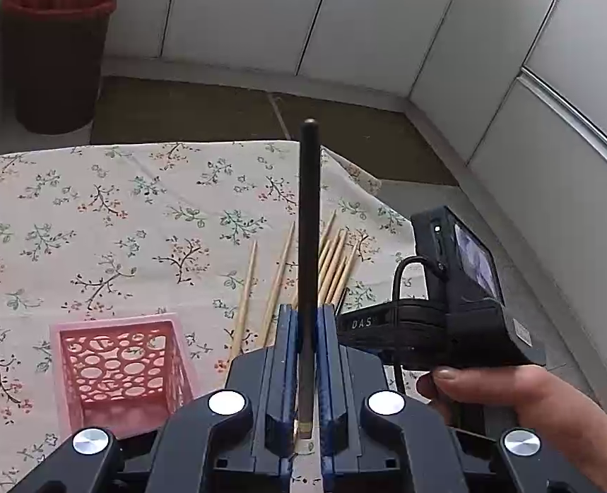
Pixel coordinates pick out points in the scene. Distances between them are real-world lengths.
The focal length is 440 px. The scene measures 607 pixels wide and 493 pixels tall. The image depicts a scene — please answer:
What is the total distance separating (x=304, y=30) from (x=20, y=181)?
945mm

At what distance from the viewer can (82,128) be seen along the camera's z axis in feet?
2.950

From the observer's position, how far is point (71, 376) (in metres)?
0.226

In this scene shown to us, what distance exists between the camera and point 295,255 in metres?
0.452

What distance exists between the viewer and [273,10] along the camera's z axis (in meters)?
1.046

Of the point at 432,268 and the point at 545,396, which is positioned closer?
the point at 545,396

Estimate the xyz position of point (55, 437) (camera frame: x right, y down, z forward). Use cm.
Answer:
(-17.4, 13.8, 25.1)

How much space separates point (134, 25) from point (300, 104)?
543 mm

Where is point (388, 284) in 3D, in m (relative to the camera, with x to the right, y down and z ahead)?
(0.091, 0.041, 0.464)

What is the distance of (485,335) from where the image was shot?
225 mm

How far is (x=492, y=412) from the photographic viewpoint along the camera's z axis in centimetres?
22.2

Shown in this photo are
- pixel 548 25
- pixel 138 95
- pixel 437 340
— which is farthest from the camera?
pixel 138 95

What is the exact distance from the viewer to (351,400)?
0.087m

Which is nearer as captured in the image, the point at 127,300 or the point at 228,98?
the point at 127,300

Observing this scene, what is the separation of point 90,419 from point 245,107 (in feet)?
3.368

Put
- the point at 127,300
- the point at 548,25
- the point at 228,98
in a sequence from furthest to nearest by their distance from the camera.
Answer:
the point at 228,98, the point at 548,25, the point at 127,300

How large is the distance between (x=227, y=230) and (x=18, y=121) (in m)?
0.776

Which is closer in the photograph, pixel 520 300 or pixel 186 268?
pixel 186 268

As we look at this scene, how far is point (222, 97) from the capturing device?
115.6cm

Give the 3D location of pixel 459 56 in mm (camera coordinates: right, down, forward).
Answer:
(455, -545, 1127)

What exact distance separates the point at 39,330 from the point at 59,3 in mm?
887

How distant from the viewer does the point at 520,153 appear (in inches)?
37.47
